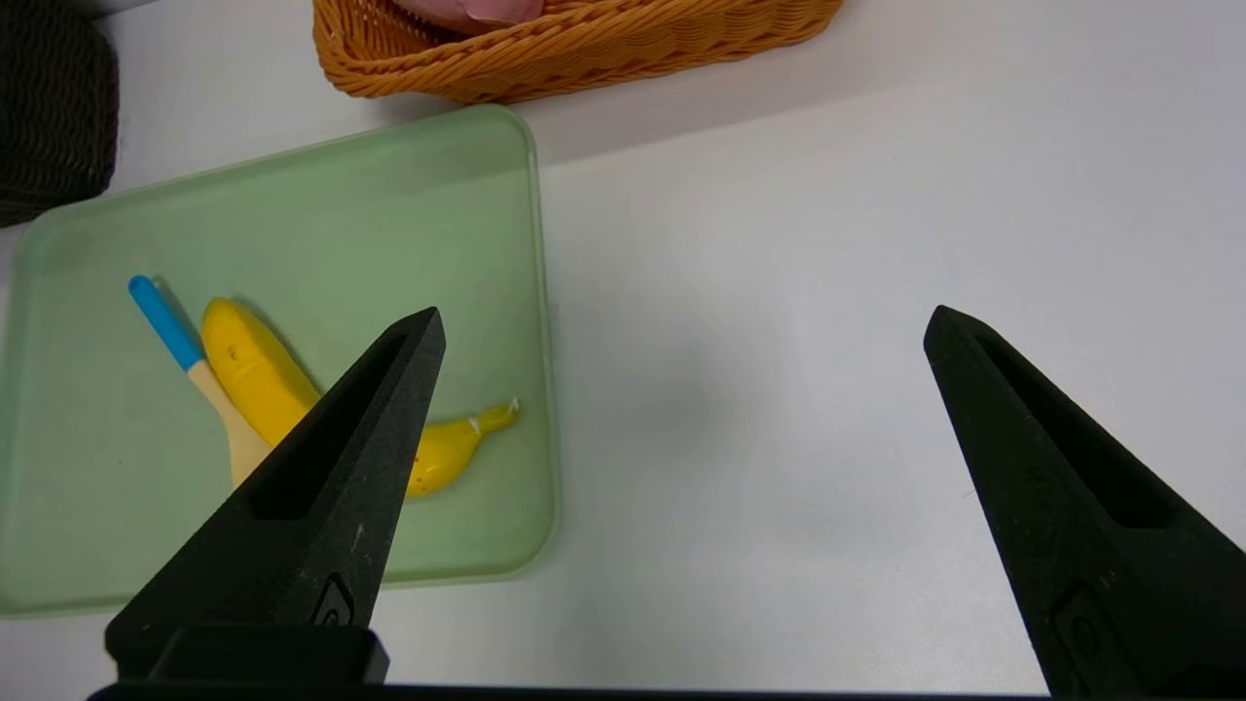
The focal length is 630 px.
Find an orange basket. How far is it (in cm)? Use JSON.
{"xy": [599, 42], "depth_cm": 30.3}
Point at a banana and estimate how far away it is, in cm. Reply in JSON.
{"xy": [270, 390], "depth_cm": 33.8}
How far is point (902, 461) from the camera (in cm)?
29.6
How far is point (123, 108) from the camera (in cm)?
45.9
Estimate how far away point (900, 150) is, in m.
0.328
